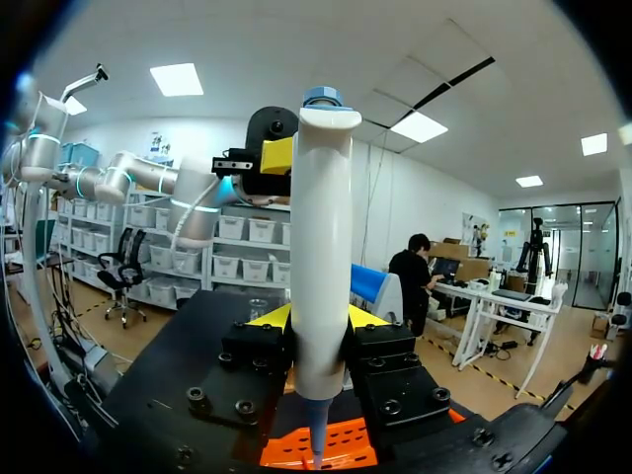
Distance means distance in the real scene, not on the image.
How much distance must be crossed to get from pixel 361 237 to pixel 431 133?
5.905ft

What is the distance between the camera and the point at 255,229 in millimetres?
2090

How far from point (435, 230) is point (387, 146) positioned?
176.3cm

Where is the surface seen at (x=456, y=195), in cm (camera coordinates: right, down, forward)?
(286.0, -74.2, 365.2)

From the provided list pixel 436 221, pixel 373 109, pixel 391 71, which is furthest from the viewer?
pixel 436 221

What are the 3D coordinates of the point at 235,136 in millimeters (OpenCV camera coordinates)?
(-1164, -1287, 2493)

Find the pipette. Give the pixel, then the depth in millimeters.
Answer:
(322,247), 78 millimeters

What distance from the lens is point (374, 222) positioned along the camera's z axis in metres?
3.055

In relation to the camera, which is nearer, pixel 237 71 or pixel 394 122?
pixel 237 71

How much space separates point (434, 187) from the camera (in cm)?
346.3

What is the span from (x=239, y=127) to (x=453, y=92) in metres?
2.699

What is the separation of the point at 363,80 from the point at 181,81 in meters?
2.000

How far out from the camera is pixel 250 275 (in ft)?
6.696

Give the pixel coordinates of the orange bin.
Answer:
(295, 450)

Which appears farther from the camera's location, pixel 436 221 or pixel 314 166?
pixel 436 221

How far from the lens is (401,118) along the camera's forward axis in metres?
2.197

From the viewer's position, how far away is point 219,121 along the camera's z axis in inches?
95.30

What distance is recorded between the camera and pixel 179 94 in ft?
5.586

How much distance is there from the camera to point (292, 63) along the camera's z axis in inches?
58.38
